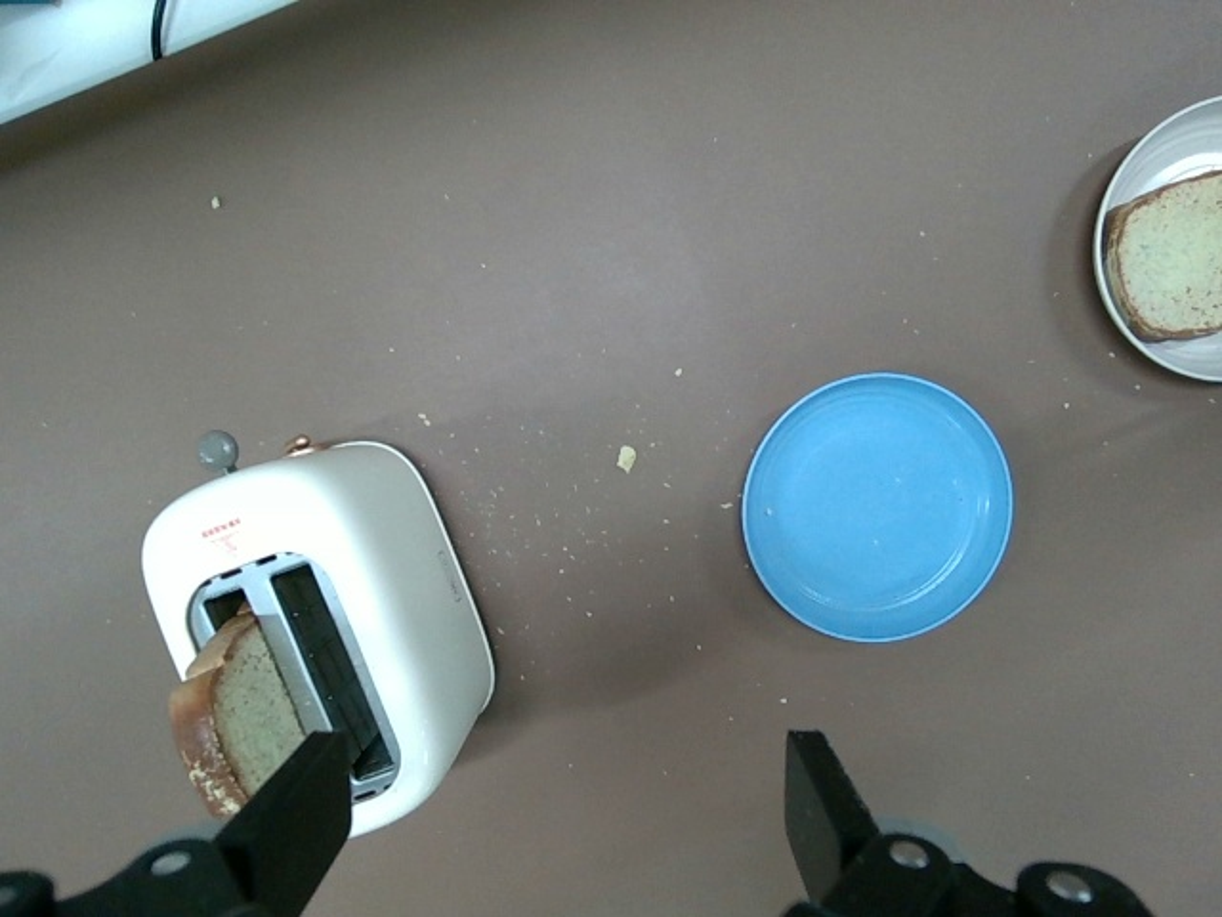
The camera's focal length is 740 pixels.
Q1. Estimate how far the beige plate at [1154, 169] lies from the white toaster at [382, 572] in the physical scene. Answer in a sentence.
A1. distance from the white toaster at [382, 572] to the beige plate at [1154, 169] is roughly 23.4 in

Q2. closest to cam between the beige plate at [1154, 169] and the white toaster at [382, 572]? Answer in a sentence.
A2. From the camera's viewpoint, the closer of the beige plate at [1154, 169] and the white toaster at [382, 572] is the white toaster.

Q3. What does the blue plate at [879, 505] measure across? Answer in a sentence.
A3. The blue plate at [879, 505] has a width of 7.8 in.

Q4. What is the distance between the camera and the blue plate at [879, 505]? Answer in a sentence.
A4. In camera coordinates, the blue plate at [879, 505] has a depth of 21.9 in.

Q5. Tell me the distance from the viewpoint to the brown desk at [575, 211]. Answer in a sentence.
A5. The depth of the brown desk at [575, 211] is 21.4 in.

